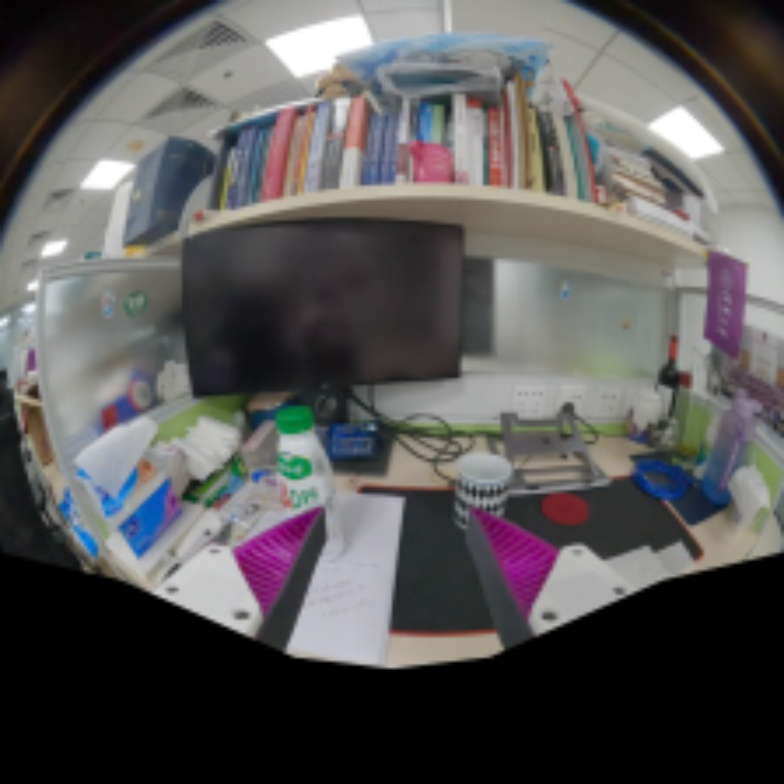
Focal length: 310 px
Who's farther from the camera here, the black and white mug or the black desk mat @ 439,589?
the black and white mug
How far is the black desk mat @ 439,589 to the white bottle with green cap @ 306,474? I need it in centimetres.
approx. 21.3 centimetres
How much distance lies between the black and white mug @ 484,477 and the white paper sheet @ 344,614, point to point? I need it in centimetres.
approx. 26.3 centimetres
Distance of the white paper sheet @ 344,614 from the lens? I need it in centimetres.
approx. 27.3 centimetres
